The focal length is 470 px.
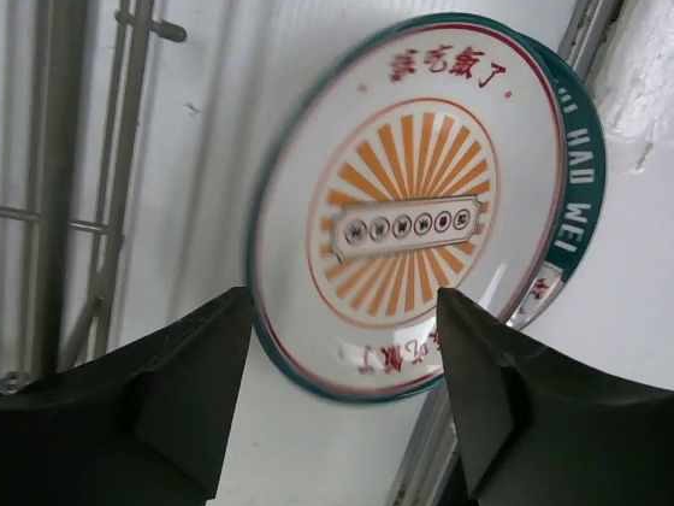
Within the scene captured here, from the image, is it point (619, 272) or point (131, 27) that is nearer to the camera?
point (131, 27)

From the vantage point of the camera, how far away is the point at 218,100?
0.221 metres

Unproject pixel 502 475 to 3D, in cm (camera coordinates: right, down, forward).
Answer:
(2.9, 3.9, 8.1)

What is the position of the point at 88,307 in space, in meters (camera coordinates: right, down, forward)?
(-0.129, 0.028, 0.250)

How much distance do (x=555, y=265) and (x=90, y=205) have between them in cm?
26.4

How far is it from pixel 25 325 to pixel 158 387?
20.7 cm

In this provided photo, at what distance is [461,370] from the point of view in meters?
0.113

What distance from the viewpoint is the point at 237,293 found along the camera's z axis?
0.469 ft

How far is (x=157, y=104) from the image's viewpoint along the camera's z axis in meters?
0.217

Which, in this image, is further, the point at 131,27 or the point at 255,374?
the point at 255,374

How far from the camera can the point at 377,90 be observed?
0.200 m

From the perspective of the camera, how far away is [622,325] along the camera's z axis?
0.350 meters

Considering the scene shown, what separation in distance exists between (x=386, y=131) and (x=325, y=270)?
71mm

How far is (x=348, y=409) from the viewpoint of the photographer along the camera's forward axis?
32.5cm

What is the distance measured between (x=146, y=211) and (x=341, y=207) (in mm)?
98

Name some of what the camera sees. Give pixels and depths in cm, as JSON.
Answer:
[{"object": "sunburst plate", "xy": [411, 221], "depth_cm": 24.1}, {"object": "teal-rimmed plate", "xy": [579, 210], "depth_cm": 27.5}]

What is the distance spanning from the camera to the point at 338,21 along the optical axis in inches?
8.56

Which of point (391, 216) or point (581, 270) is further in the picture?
point (581, 270)
